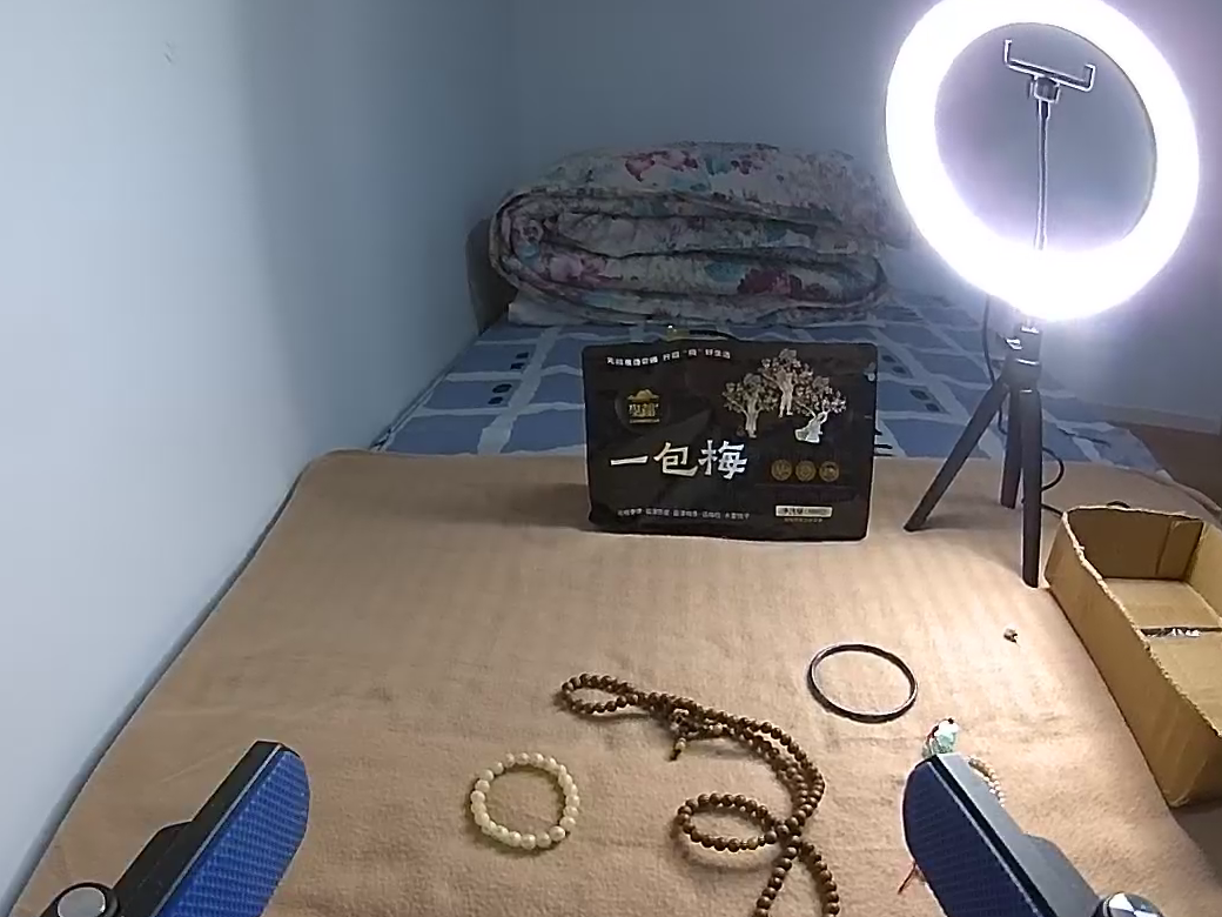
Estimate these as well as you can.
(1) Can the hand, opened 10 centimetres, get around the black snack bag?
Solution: no
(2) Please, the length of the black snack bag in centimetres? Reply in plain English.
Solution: Maybe 23.5 centimetres.
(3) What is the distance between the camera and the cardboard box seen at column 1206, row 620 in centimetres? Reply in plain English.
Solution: The cardboard box seen at column 1206, row 620 sits about 43.6 centimetres away.
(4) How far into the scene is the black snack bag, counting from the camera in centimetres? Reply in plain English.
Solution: Its depth is about 58.1 centimetres.
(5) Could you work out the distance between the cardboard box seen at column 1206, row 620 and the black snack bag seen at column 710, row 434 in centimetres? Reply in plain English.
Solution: About 45.8 centimetres apart.
